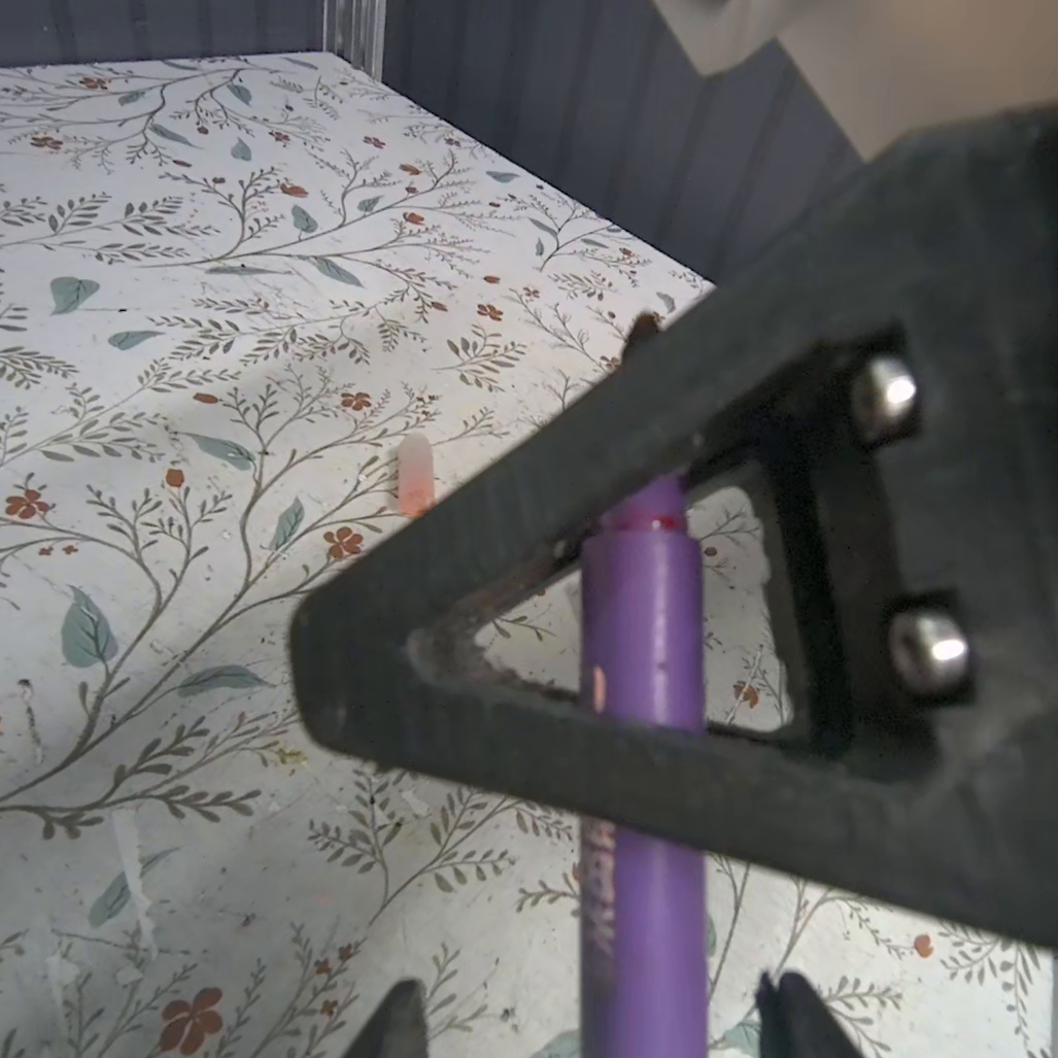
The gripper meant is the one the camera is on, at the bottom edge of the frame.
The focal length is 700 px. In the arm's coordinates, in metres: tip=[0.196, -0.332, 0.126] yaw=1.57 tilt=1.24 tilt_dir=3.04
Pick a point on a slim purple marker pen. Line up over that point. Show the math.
Slim purple marker pen: pixel (645, 1041)
Spot straight below the gripper: (590, 1019)
Gap right in the picture ≈ 0.002 m
Gap up in the picture ≈ -0.006 m
Picture right, in the arm's axes = (cos(yaw), sin(yaw)) = (cos(1.57), sin(1.57)) = (0.001, 1.000)
Picture up, in the arm's axes = (-sin(yaw), cos(yaw)) = (-1.000, 0.001)
Move = gap right × picture right + gap up × picture up = 0.002 × (0.001, 1.000) + (-0.006) × (-1.000, 0.001) = (0.006, 0.002) m
Goal = tip + move = (0.196, -0.332) + (0.006, 0.002) = (0.202, -0.330) m
Length of the move = √(0.006² + 0.002²) = 0.006 m
Lined up before moving (within 0.02 m)? 0.006 < 0.02, so yes
